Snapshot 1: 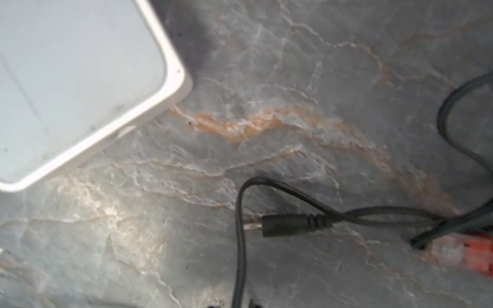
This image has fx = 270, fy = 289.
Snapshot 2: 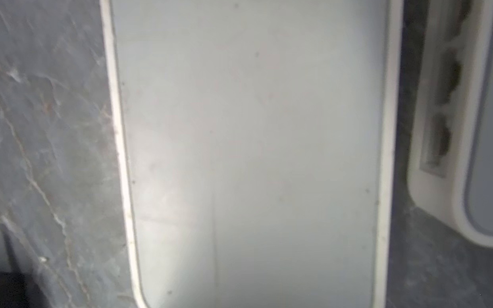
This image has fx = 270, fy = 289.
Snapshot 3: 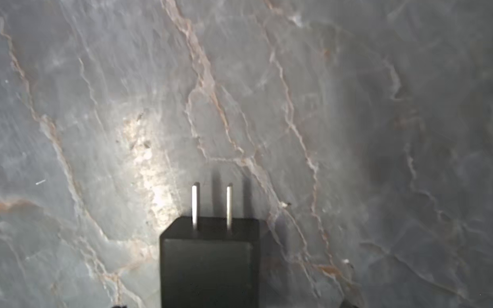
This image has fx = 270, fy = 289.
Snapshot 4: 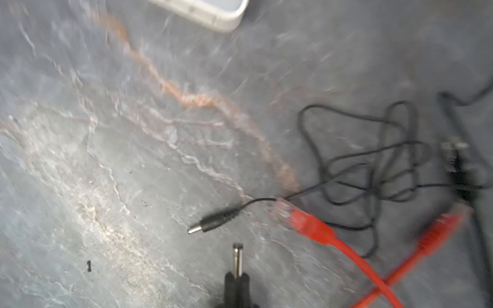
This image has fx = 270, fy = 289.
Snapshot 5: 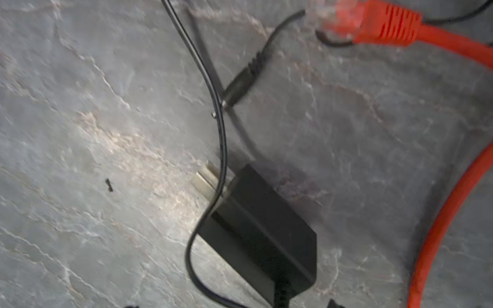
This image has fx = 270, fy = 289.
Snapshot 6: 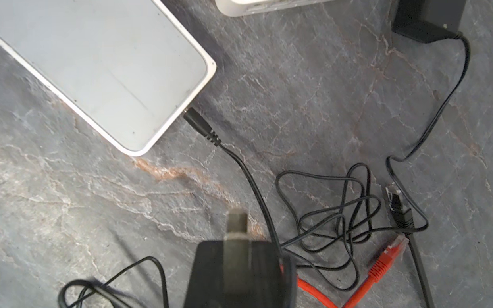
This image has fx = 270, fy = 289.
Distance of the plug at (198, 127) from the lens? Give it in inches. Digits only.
6.9
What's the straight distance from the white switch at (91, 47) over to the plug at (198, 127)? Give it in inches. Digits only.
2.8
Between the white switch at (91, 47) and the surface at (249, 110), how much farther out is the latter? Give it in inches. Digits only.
2.0
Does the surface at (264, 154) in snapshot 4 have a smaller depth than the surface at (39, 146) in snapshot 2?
No
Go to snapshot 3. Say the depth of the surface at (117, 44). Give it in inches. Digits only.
4.3
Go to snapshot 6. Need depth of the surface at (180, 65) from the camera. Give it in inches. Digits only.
5.9
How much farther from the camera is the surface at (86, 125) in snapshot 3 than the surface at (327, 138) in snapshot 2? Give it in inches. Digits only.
1.8
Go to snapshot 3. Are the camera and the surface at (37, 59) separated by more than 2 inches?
Yes
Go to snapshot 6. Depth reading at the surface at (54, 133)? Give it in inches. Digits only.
6.1
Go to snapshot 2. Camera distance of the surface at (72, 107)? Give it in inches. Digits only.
3.7
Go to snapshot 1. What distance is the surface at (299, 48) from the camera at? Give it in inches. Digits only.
4.0
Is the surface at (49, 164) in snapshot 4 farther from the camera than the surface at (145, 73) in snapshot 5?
Yes
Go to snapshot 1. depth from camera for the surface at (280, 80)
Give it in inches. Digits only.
4.1
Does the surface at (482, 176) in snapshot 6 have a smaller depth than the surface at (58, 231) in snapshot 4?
No
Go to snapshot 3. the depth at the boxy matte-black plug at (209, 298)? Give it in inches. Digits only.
3.6
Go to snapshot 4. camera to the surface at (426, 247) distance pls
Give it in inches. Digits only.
7.6
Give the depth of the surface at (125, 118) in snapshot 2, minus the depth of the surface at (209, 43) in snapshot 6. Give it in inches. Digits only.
-4.0
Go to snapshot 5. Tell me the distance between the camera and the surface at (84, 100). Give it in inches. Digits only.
5.5
